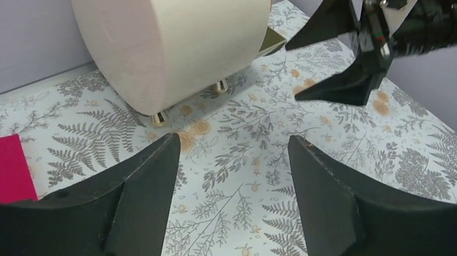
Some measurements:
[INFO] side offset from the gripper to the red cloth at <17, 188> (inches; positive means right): -10
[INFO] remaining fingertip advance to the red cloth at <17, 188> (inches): 2
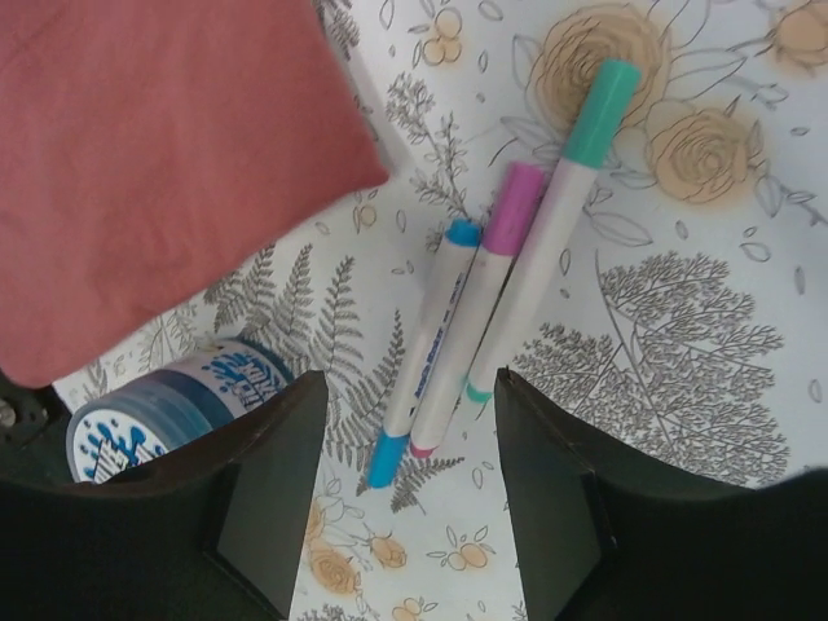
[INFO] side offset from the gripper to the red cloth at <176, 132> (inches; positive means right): -4
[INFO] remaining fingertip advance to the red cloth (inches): 4
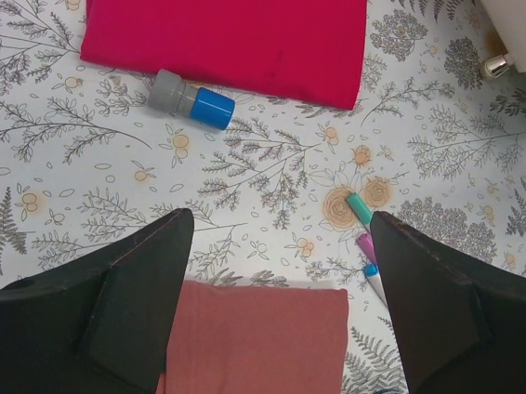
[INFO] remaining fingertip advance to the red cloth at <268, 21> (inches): 9
